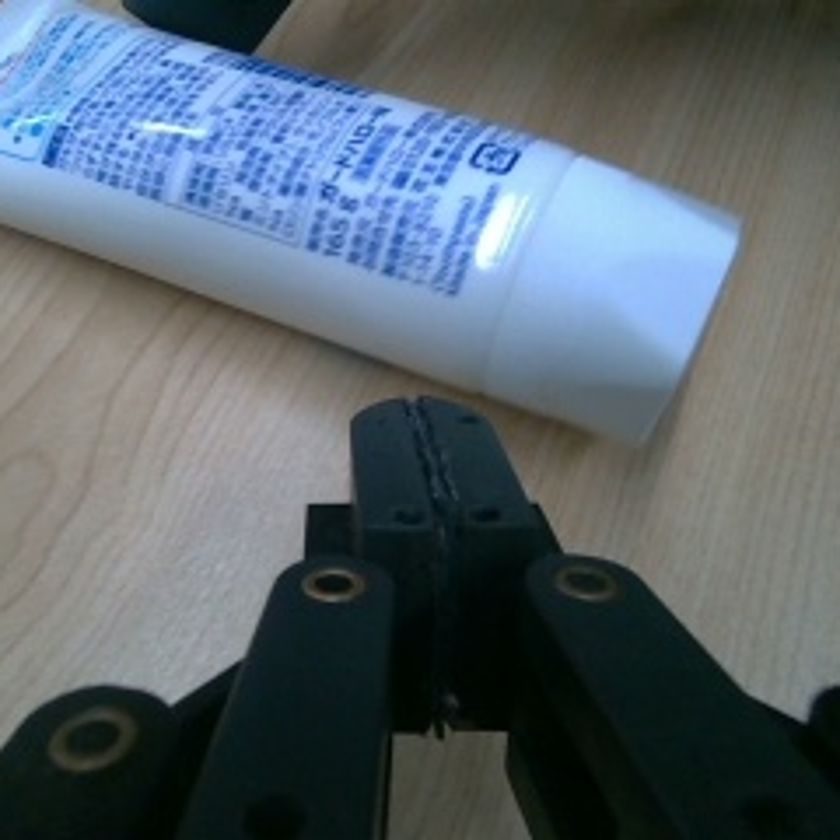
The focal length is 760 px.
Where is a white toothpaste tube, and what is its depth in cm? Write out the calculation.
Position in the image: (334, 204)
Endpoints: (245, 305), (323, 77)
Size in pixels = sqrt((323 - 245)**2 + (305 - 77)**2) = 241 px
Actual size ~ 4.0 cm
Distance from the camera = focal length * actual size / size in pixels = 760 * 4.0 / 241 = 12.6 cm
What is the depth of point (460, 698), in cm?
7.9
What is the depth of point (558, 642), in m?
0.065
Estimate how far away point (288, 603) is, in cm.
7.0
